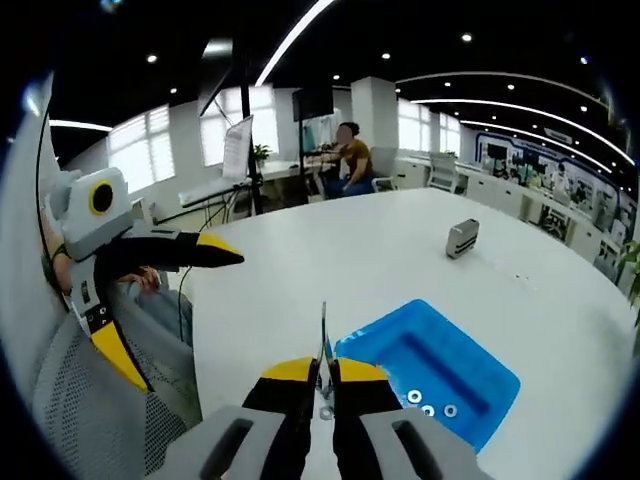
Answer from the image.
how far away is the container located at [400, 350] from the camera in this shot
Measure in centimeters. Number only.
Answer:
22.0
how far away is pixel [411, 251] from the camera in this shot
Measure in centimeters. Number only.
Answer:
42.4
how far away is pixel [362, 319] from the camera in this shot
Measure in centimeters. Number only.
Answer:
27.3
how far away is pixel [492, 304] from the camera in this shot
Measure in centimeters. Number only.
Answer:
26.2
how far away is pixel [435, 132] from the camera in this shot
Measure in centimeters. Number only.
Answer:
452.6
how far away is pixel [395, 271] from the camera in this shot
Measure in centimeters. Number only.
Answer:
36.6
